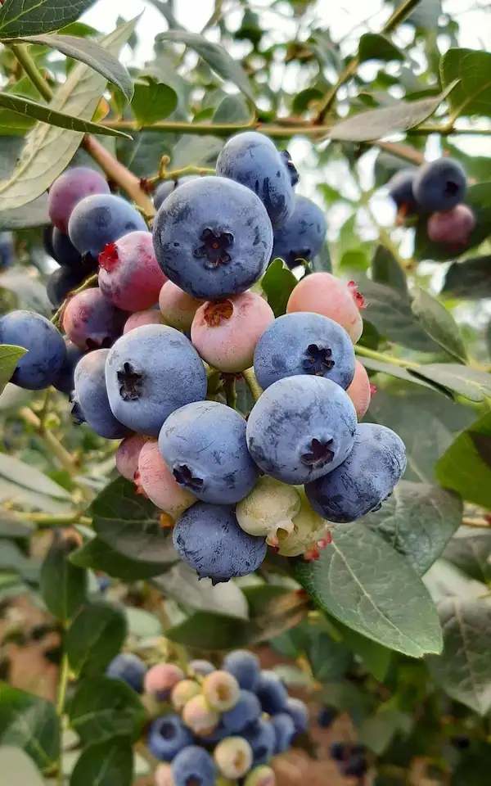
nearer the camera? the green leaf at (373,591) or the pale pink unripe berry at (231,331) The pale pink unripe berry is closest.
Teleop here, how wide is the pale pink unripe berry at (231,331) so I can set the jaws? (Unit: m) Looks like 0.013 meters.
Can you measure the cluster of blueberries at (435,201) to the pale pink unripe berry at (231,331)? (Unit: m) Close to 0.138 meters.
I'd like to know the width of the cluster of blueberries at (435,201). (Unit: m) Around 0.027 meters across.
